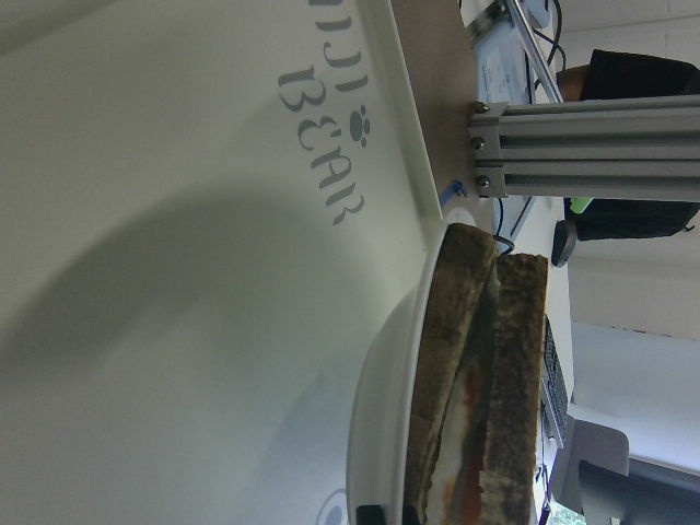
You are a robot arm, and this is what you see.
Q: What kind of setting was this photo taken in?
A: It was taken indoors, in what looks like a lab or office workspace.
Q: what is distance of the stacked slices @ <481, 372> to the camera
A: 15.9 centimetres
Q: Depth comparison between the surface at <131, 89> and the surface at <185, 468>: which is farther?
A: the surface at <185, 468>
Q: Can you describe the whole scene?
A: The view is turned sideways, with a large pale tray printed with grey lettering and a paw print filling much of the left side. A white dish holding a sandwich with brown slices and a pale and reddish filling is near the bottom. Behind it are a metal profile beam, cables, a keyboard and a grey chair in a room with light walls.
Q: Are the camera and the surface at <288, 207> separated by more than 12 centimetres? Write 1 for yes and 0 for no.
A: 1
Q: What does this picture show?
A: A sandwich made with dark brown slices sits in a white dish by a pale tray, with a cluttered workspace in the background.
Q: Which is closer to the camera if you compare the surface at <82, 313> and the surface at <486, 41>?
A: the surface at <82, 313>
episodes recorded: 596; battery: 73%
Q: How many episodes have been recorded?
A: 596 episodes
